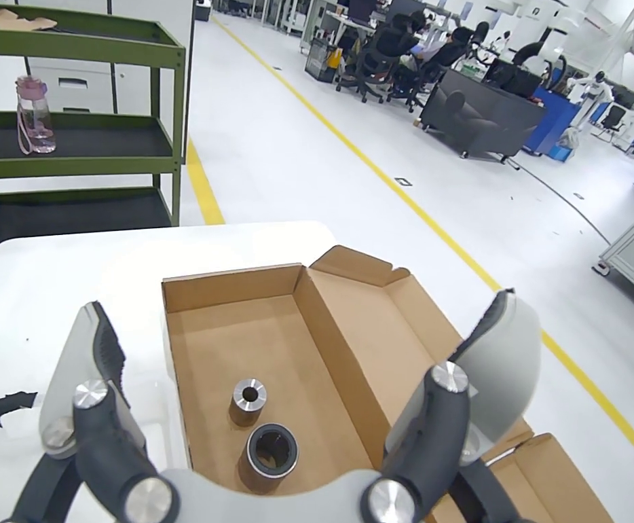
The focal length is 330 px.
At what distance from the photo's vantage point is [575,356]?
5.152 ft

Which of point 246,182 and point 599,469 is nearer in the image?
point 599,469

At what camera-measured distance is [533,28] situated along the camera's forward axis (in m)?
2.784

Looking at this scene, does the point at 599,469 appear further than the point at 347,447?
Yes

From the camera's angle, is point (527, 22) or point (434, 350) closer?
point (434, 350)

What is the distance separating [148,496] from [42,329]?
467mm

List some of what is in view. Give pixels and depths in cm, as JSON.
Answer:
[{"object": "bushing", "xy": [247, 401], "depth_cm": 36.2}, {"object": "box floor", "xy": [215, 335], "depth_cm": 44.3}, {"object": "green cart", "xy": [31, 140], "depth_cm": 88.6}]

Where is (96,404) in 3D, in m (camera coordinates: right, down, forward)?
(-0.054, 0.035, 0.073)

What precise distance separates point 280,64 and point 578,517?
4.433 meters

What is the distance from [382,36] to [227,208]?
2682 millimetres

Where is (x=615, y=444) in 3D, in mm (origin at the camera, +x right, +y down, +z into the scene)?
(1195, 724, 1250)

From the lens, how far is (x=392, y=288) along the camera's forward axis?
0.625 metres

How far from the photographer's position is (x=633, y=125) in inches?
200.12

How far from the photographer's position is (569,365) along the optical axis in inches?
59.64

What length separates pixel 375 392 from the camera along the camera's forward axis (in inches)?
14.83

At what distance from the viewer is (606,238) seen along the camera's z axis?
2807 mm

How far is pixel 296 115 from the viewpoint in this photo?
9.248 feet

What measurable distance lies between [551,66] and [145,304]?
369.8 cm
